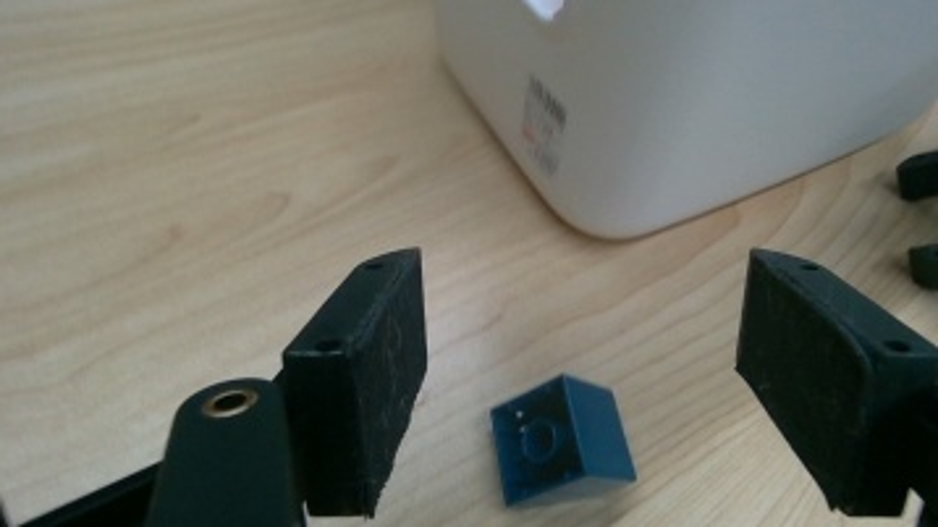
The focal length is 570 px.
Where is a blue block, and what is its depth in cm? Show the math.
Pixel: (562, 449)
Endpoints: (495, 450), (622, 427)
Size in pixels = √((622 - 495)² + (450 - 427)²) = 129 px
Physical size ≈ 4.1 cm
Distance = focal length · physical size / size in pixels = 570 · 4.1 / 129 = 18.1 cm
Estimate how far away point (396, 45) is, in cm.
30.9
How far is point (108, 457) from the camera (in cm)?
17.3
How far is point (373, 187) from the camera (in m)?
0.249
